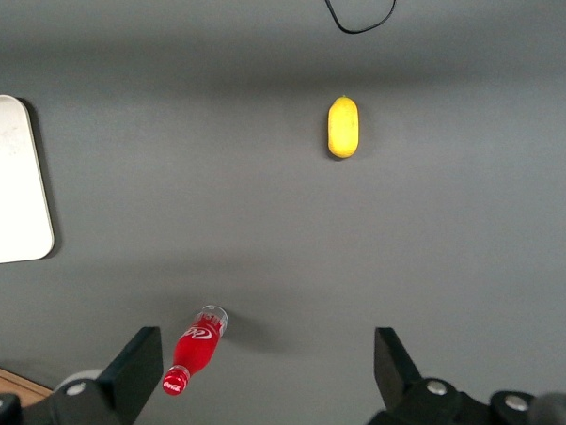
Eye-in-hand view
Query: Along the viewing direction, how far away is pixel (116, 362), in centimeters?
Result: about 11.8 centimeters
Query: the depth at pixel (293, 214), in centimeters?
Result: about 58.0 centimeters
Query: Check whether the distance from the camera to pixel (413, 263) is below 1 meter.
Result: yes
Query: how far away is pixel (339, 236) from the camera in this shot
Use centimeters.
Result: about 58.2 centimeters
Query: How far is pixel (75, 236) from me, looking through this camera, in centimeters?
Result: about 60.1 centimeters
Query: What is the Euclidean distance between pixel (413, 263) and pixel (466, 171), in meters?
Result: about 0.161 meters
